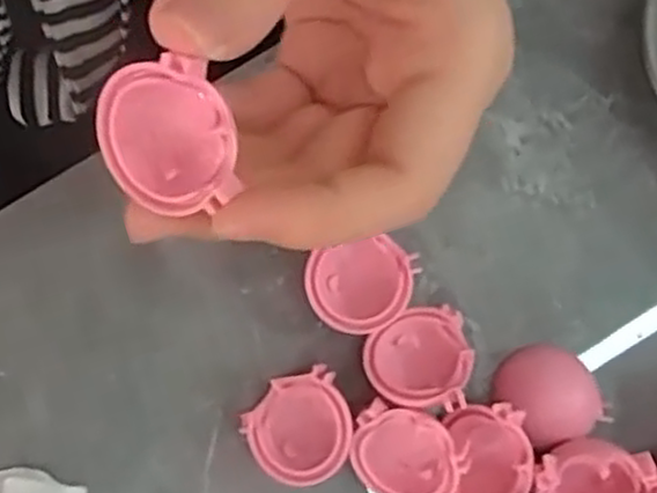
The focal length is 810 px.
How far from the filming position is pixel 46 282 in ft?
0.793

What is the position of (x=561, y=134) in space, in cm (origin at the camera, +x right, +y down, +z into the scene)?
(7.0, -3.4, 24.6)

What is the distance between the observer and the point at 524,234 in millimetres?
244

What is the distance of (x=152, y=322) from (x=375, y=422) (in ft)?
0.241

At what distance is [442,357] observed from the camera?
0.754 ft

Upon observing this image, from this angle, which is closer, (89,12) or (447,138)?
(447,138)

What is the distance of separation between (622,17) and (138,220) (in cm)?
17.1

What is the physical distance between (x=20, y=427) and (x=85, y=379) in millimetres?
23

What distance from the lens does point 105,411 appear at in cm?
23.6

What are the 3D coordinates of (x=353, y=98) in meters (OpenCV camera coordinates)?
(0.006, -0.035, 0.191)

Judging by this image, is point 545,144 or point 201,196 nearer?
point 201,196

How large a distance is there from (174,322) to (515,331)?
0.101m

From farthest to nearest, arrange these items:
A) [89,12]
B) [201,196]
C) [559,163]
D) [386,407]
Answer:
[89,12] > [559,163] > [386,407] > [201,196]

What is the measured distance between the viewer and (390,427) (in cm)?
22.3

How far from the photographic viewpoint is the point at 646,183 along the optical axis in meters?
0.244

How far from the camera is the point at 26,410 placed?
0.773ft

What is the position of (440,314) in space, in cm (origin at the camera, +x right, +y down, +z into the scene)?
(3.2, 1.9, 23.0)

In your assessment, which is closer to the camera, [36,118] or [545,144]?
[545,144]

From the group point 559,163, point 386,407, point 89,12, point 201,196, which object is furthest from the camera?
point 89,12

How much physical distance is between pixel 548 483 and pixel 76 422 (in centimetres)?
13.4

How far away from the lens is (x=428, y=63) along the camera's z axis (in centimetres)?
17.0

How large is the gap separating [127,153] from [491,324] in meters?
0.125

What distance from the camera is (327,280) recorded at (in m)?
0.232
